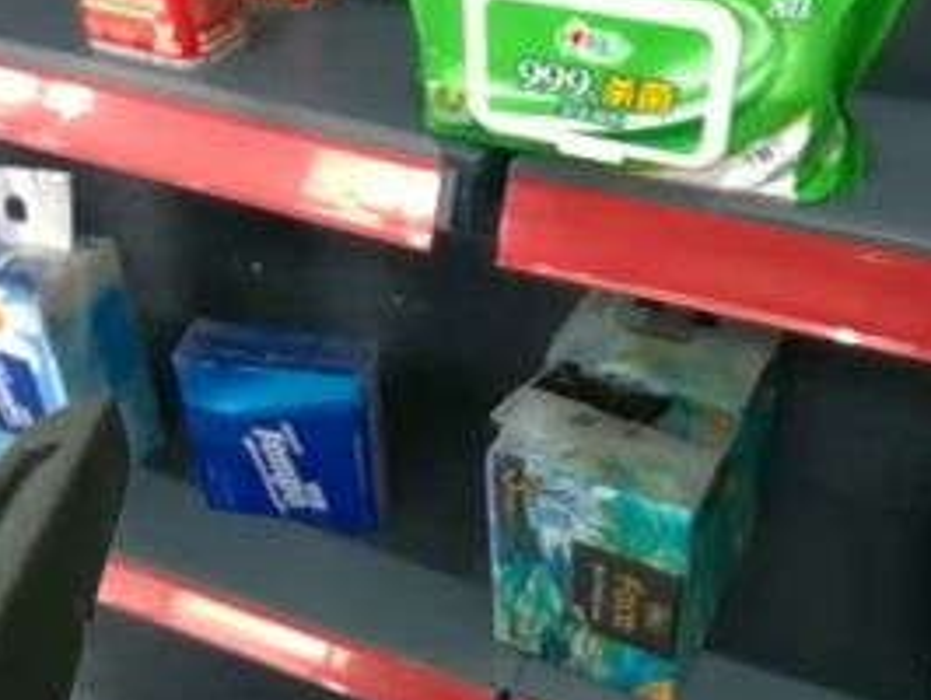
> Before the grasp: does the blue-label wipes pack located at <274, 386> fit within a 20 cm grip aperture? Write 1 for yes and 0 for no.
1
